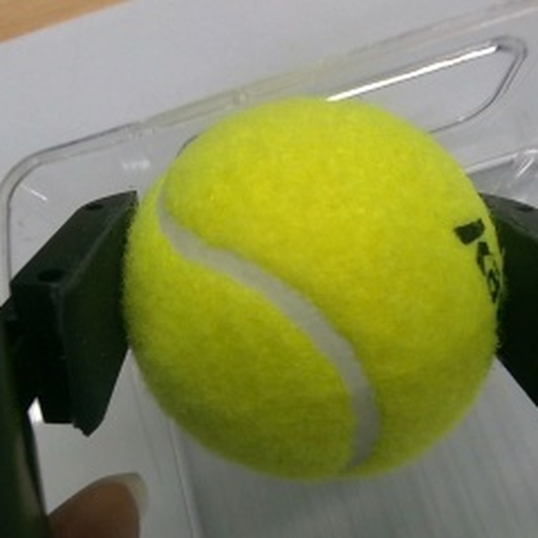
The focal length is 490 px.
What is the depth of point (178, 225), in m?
0.081
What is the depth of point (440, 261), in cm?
7.6
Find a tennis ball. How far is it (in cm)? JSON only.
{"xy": [312, 292], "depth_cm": 7.2}
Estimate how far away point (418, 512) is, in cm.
13.3
